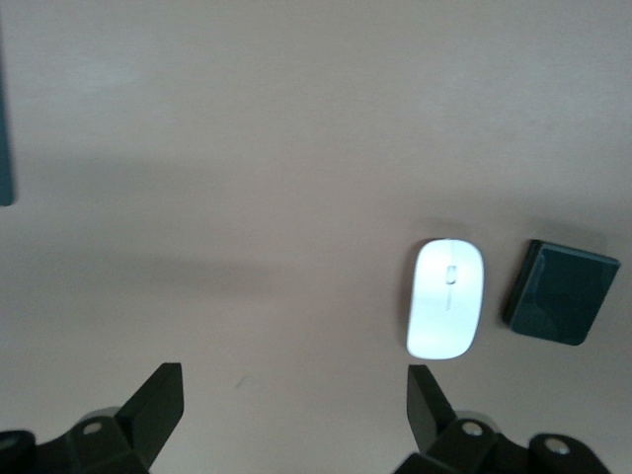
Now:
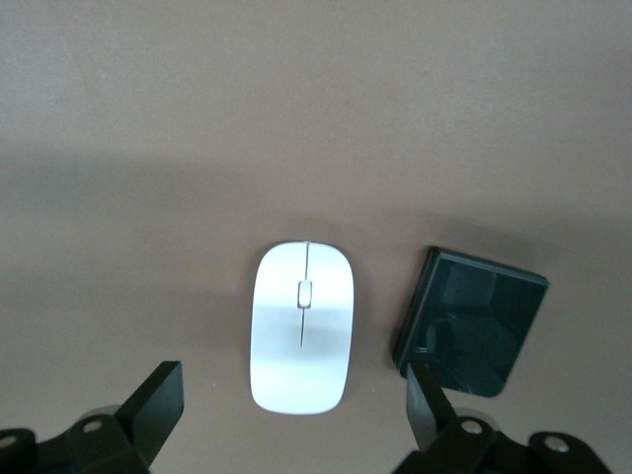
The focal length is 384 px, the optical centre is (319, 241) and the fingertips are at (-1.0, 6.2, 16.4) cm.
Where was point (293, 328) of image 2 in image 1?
[441, 298]
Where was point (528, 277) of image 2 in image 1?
[605, 260]
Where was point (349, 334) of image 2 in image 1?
[478, 303]
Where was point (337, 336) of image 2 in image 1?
[469, 304]
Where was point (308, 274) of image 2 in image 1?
[453, 261]
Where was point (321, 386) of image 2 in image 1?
[457, 338]
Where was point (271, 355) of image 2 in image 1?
[425, 318]
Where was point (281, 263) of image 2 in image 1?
[435, 254]
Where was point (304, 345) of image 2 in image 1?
[450, 309]
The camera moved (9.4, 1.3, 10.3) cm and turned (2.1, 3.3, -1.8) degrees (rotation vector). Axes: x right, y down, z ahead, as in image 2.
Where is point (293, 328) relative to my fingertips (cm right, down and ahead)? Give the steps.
Match in image 1: (441, 298)
Lens distortion: small
Without the rotation = (441, 298) rotated by (-2.1, -3.3, 1.8) degrees = (416, 315)
Shift in x = 416 - 293 = 123 px
Pixels from centre = 416 - 319 = 97 px
Depth = (focal length × move right - pixels from centre × move ahead) / shift = (384 × 9.4 - 97 × 10.3) / 123 = (3609.6 - 999.1) / 123 = 2610.5 / 123 = 21.2 cm
Right of the camera = (x - centre x) × depth / focal length = (293 - 319) × 21.2 / 384 = -1.4 cm
Down from the camera = (y - centre y) × depth / focal length = (328 - 241) × 21.2 / 384 = 4.8 cm
From the fingertips = (right, down, depth) - fingertips = (-1.4, 4.8, 21.2) - (-1.0, 6.2, 16.4) = (-0.4, -1.4, 4.8) cm
Between the fingers? no
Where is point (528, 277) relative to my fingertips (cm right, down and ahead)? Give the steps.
Match in image 1: (605, 260)
Lens distortion: small
Without the rotation = (605, 260) rotated by (-2.1, -3.3, 1.8) degrees = (572, 281)
Shift in x = 572 - 528 = 44 px
Pixels from centre = 572 - 319 = 253 px
Depth = (focal length × move right - pixels from centre × move ahead) / shift = (384 × 9.4 - 253 × 10.3) / 44 = (3609.6 - 2605.9) / 44 = 1003.7 / 44 = 22.8 cm
Right of the camera ≈ 12.6 cm
Down from the camera ≈ 2.2 cm
From the fingertips = (right, down, depth) - fingertips = (12.6, 2.2, 22.8) - (-1.0, 6.2, 16.4) = (13.6, -4.0, 6.4) cm
Between the fingers? no
